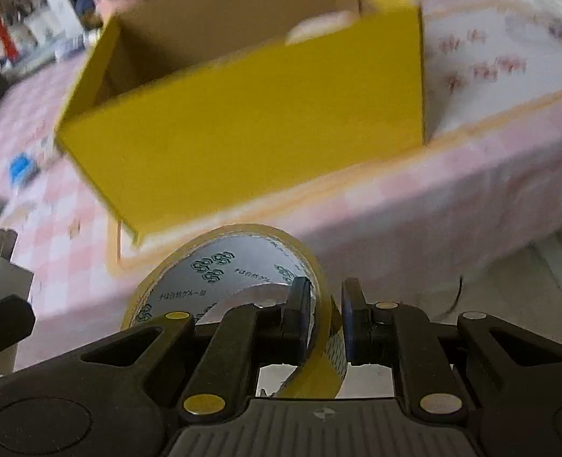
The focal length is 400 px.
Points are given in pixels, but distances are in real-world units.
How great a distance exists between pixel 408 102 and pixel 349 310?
20.9cm

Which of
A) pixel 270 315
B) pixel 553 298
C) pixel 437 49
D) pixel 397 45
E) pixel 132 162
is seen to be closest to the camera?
pixel 270 315

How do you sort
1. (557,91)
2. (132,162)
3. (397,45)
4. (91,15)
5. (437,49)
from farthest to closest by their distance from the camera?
(91,15), (437,49), (557,91), (132,162), (397,45)

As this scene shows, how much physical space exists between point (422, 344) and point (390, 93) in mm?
220

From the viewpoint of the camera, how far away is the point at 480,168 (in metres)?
0.279

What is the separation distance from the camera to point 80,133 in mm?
236

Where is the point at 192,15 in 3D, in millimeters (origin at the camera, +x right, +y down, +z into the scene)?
(-101, -227, 387)

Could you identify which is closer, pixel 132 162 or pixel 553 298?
pixel 132 162

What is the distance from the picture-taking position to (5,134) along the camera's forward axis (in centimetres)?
55.8

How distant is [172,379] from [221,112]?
0.653ft

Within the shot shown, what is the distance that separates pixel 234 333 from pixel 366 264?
0.261 metres

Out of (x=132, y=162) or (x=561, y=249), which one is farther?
(x=561, y=249)

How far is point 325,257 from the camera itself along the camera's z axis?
31.2 centimetres

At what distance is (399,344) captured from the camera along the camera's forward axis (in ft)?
0.252

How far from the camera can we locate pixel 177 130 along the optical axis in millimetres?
250

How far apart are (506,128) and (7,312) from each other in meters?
0.360

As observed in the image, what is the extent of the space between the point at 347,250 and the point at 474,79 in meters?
0.211

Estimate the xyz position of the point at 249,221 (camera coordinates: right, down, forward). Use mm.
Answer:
(-24, -5, 305)

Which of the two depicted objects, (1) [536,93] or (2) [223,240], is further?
(1) [536,93]

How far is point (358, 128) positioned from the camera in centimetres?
27.7

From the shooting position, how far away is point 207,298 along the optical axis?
0.168 m

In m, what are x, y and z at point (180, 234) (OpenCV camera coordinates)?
(-0.080, 0.006, 0.315)

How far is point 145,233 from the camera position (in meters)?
0.320
